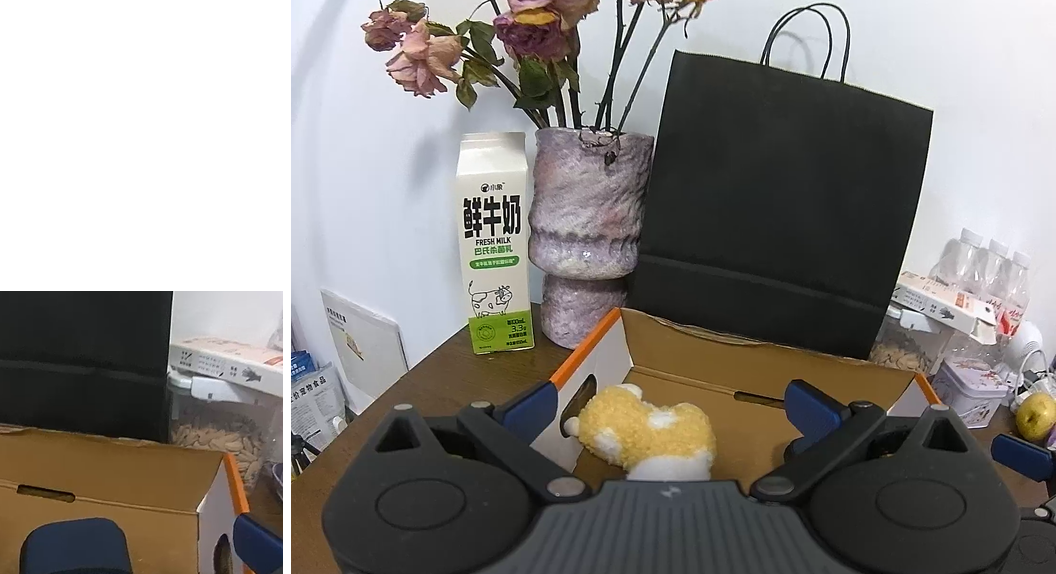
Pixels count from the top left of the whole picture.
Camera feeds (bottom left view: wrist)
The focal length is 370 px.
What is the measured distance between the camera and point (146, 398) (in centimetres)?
31.5

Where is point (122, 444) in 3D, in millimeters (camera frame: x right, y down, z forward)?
(-16, 11, 317)

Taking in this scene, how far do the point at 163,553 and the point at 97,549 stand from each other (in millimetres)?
85

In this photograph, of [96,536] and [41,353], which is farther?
[41,353]

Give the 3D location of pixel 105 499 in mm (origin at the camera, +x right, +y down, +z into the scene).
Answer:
(-33, 63, 342)

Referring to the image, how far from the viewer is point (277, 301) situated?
387 millimetres

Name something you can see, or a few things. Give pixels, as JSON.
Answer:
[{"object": "dark blue zip case", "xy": [79, 566]}]

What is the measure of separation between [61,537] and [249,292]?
0.325 meters

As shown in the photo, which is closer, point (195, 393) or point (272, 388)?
point (272, 388)

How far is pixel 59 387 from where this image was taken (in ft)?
1.047

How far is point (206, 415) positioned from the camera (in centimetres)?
33.8

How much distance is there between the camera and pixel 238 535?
129 mm

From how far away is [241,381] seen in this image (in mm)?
297

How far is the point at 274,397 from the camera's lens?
0.308 metres

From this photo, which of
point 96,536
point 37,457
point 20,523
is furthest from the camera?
point 37,457

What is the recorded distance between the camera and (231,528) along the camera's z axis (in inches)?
9.48

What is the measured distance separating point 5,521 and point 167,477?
14.9cm

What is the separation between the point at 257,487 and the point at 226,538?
162 mm
